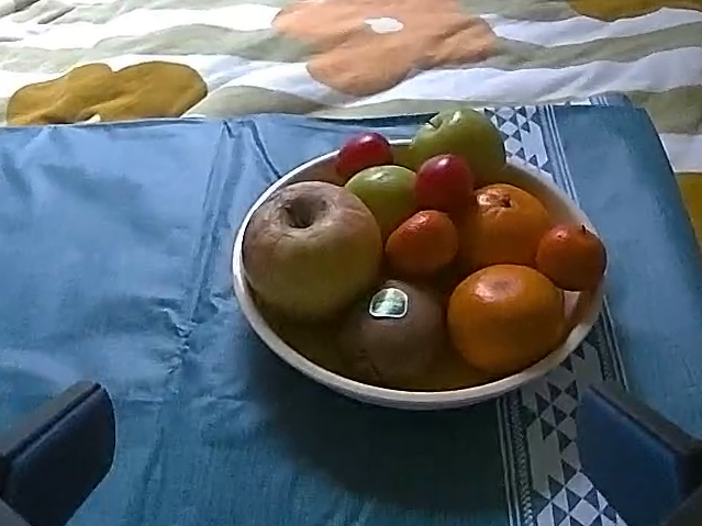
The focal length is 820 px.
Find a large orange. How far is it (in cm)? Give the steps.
Location: (505, 319)
Opposite edges: (449, 335), (565, 299)
Apparent size = √((565 − 449)² + (335 − 299)²) = 121 px
Real size ≈ 5.9 cm
Distance from the camera = focal length × real size ÷ apparent size = 820 × 5.9 ÷ 121 = 40.0 cm
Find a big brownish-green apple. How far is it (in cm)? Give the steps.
Location: (313, 250)
Opposite edges: (259, 304), (361, 202)
Apparent size = √((361 − 259)² + (304 − 202)²) = 144 px
Real size ≈ 7.2 cm
Distance from the camera = focal length × real size ÷ apparent size = 820 × 7.2 ÷ 144 = 41.0 cm
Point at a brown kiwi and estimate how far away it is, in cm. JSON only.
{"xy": [392, 335], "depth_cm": 38.2}
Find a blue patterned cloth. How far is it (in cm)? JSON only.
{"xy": [66, 272], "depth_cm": 47.7}
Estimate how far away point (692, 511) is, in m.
0.075
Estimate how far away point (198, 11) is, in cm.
110.9
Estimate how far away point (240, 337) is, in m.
0.429
